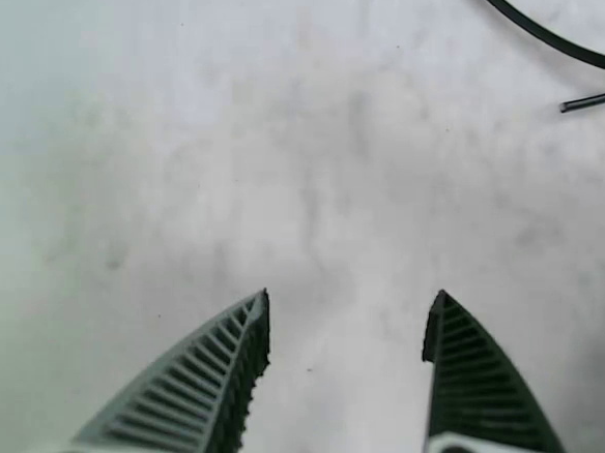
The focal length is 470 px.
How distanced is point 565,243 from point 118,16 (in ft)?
0.642

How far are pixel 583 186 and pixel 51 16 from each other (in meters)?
0.223

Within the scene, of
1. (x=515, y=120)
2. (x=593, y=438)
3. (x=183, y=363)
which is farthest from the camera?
(x=515, y=120)

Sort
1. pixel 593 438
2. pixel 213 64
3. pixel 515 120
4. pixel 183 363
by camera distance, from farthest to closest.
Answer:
pixel 213 64 → pixel 515 120 → pixel 593 438 → pixel 183 363

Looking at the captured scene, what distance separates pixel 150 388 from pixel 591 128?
16.0cm

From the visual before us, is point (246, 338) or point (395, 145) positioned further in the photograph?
point (395, 145)

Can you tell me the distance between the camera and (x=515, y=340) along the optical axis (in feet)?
0.506

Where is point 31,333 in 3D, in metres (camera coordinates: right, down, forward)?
(-0.103, 0.041, 0.178)

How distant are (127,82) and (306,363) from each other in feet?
0.436

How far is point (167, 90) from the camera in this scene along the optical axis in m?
0.189

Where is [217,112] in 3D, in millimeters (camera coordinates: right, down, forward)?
(-34, -45, 184)

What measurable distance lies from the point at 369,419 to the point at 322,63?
0.429 feet

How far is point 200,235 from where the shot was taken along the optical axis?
176 mm

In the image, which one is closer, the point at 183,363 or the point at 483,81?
the point at 183,363

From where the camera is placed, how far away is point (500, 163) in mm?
165

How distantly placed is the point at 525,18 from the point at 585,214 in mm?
74

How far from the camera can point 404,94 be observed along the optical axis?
6.87 inches

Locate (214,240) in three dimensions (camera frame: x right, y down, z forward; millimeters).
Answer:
(-33, 5, 175)

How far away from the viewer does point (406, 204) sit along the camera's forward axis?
0.549 ft

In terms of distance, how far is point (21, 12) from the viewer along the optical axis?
20.5 centimetres

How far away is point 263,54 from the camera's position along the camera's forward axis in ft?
0.611

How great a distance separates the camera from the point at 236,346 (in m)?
0.100

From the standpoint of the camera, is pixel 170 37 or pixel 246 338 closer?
pixel 246 338
